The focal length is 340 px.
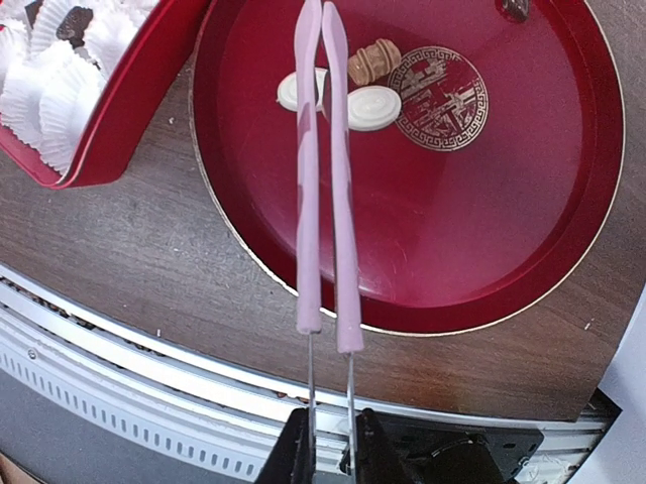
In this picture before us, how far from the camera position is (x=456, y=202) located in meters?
0.213

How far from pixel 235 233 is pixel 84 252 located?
0.450ft

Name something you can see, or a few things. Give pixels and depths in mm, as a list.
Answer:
- chocolates (373, 106): 188 mm
- plate (485, 222): 217 mm

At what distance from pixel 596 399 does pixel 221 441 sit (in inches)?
16.38

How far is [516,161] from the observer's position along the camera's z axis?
20.8 centimetres

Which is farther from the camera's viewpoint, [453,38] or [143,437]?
[143,437]

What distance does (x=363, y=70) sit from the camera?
185mm

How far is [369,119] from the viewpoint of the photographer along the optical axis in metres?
0.190

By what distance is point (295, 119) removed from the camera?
200 millimetres

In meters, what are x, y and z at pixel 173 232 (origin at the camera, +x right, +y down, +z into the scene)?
(-0.104, -0.005, 0.215)

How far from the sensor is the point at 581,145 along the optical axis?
0.206 m

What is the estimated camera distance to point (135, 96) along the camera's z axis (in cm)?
16.6

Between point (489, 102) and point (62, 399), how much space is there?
446 mm

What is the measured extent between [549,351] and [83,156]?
370 millimetres

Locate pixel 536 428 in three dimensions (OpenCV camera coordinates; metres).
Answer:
(0.210, 0.190, 0.264)

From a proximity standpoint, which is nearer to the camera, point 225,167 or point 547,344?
point 225,167

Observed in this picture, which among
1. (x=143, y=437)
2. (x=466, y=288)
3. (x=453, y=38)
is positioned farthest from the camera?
(x=143, y=437)

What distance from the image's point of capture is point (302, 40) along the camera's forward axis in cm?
10.9
